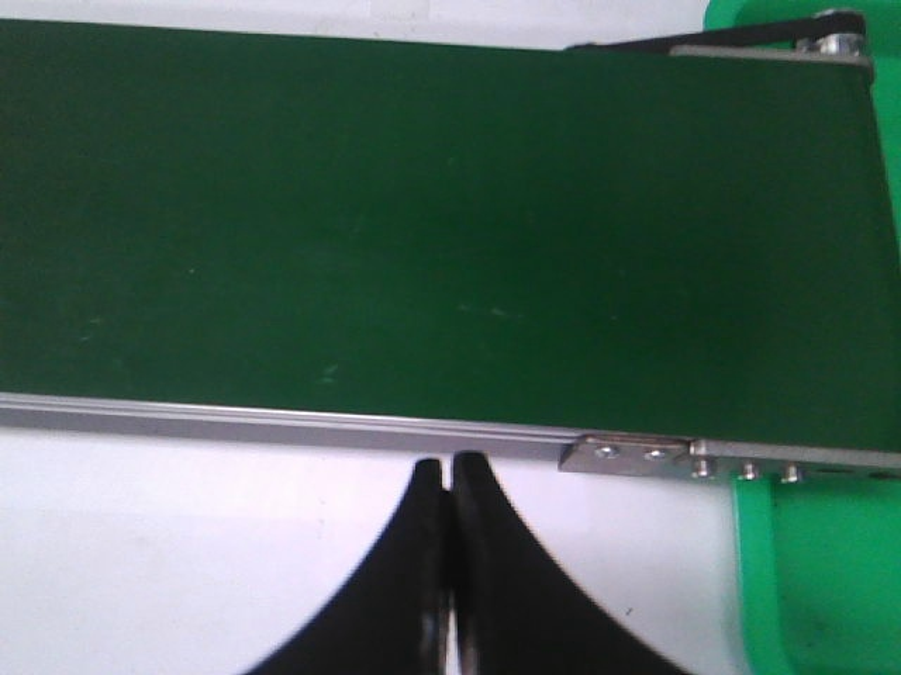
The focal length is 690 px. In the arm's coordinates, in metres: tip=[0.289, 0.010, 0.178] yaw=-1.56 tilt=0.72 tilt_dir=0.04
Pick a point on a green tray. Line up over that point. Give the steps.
Green tray: at (818, 542)
Spot straight below the gripper: (471, 544)
Error right in the picture ≈ 0.135 m
Error up in the picture ≈ 0.003 m
Picture right, in the arm's axes = (cos(yaw), sin(yaw)) = (cos(-1.56), sin(-1.56)) = (0.011, -1.000)
Picture up, in the arm's axes = (-sin(yaw), cos(yaw)) = (1.000, 0.011)
Move = error right × picture right + error up × picture up = 0.135 × (0.011, -1.000) + 0.003 × (1.000, 0.011) = (0.004, -0.135) m
Target = tip + move = (0.289, 0.010) + (0.004, -0.135) = (0.293, -0.125) m
Length of the move = √(0.004² + (-0.135)²) = 0.135 m
Lined up already (within 0.02 m)? 0.135 ≥ 0.02, so no
